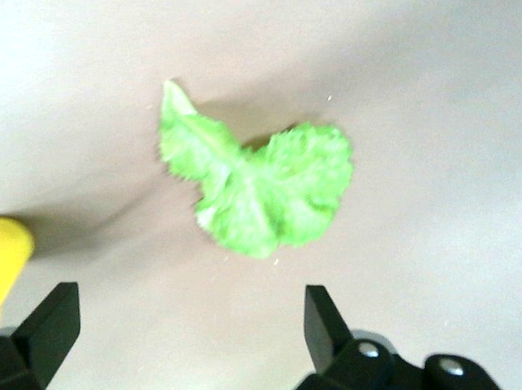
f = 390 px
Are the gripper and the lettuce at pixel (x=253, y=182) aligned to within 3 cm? No.
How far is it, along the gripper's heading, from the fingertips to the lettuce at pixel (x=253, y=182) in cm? 13 cm.
